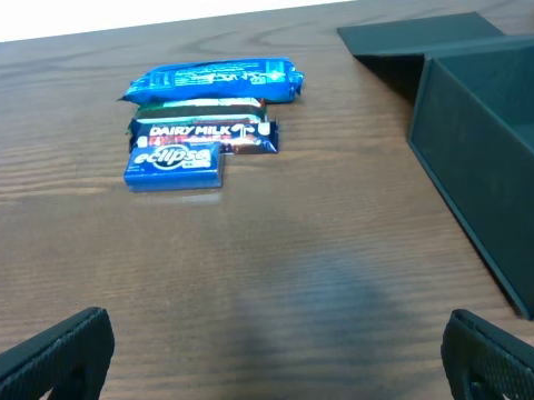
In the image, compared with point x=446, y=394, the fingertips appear higher.
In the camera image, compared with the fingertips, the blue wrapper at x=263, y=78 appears higher.
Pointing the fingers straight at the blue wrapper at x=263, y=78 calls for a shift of 1.1 centimeters to the left and 2.4 centimeters up.
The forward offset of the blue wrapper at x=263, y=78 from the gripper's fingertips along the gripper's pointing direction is 29.8 centimeters.
